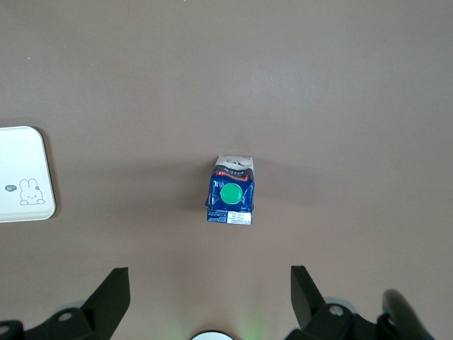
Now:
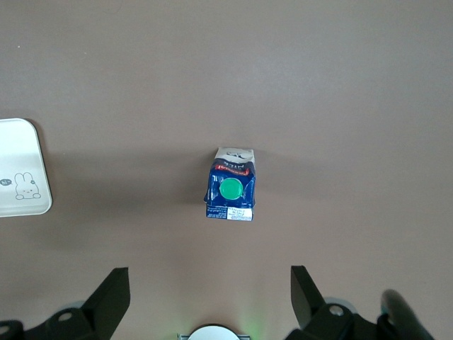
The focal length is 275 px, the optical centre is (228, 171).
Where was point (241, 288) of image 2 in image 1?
[239, 294]
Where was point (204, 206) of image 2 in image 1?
[205, 211]
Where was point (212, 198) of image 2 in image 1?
[213, 203]
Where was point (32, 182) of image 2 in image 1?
[36, 188]
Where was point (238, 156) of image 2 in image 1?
[237, 163]
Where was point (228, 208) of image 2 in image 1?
[229, 212]
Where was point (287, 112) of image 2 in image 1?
[284, 122]
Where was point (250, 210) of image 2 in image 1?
[249, 214]
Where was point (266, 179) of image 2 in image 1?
[265, 186]
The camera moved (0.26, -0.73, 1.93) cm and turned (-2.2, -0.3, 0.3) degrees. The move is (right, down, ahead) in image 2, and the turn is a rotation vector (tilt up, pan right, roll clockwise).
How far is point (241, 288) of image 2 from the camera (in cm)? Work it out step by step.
Match in image 1: (239, 294)
Lens distortion: small
With the camera's turn undone = (239, 294) rotated by (2.2, 0.3, -0.3) degrees = (241, 282)
Parallax in y = 282 - 288 = -6 px, too small to triangulate
Depth ≈ 67.3 cm
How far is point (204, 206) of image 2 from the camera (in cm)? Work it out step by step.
Match in image 1: (205, 211)
Lens distortion: small
With the camera's turn undone = (205, 211) rotated by (2.2, 0.3, -0.3) degrees = (207, 200)
Parallax in y = 200 - 206 = -6 px, too small to triangulate
Depth ≈ 62.8 cm
